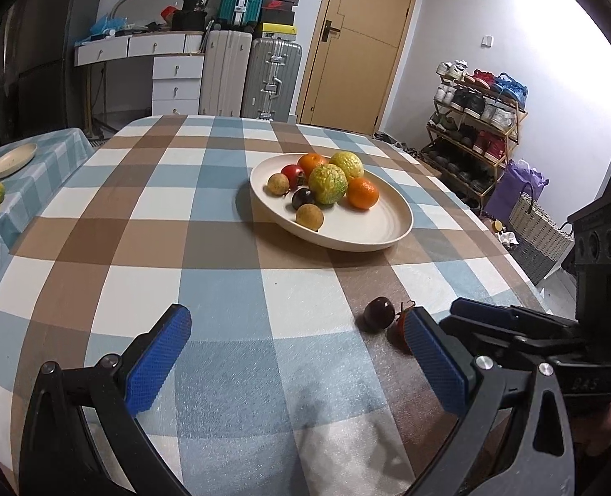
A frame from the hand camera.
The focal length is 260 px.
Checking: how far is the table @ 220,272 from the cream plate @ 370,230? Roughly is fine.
0.17 meters.

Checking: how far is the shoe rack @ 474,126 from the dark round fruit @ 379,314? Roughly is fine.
1.86 meters.

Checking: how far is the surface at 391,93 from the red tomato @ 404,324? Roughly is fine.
2.83 meters.

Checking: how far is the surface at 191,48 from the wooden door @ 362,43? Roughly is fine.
1.57 meters.

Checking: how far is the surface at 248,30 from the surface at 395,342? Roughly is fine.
1.90 meters.

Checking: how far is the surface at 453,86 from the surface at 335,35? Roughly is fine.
1.16 meters.

